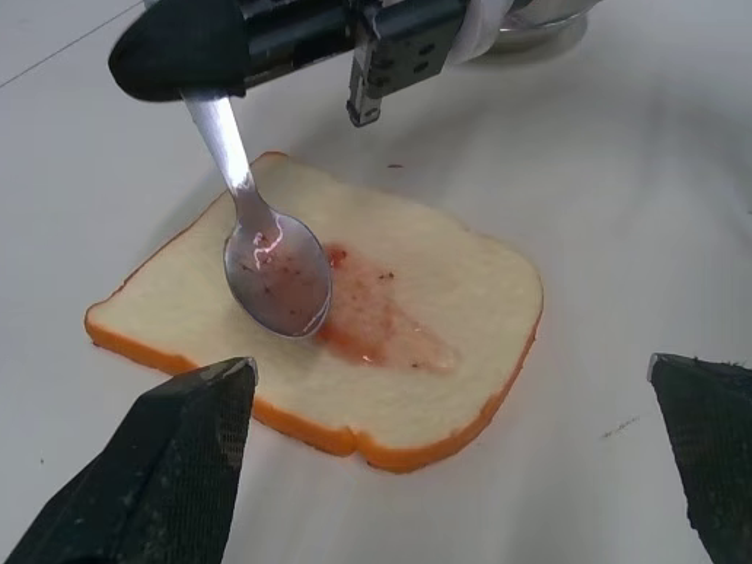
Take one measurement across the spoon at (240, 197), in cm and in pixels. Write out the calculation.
Actual size ≈ 8.3 cm
Opposite edges: (188, 93), (309, 334)
Size in the image = √((309 − 188)² + (334 − 93)²) = 270 px
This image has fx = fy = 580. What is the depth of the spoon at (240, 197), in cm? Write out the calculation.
Distance from the camera = focal length × actual size / size in the image = 580 × 8.3 / 270 = 17.8 cm
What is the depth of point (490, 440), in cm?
19.1
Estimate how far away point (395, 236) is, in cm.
23.8
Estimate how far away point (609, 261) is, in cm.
24.1
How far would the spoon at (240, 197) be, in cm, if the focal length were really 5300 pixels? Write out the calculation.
Distance from the camera = focal length × actual size / size in the image = 5300 × 8.3 / 270 = 162.9 cm
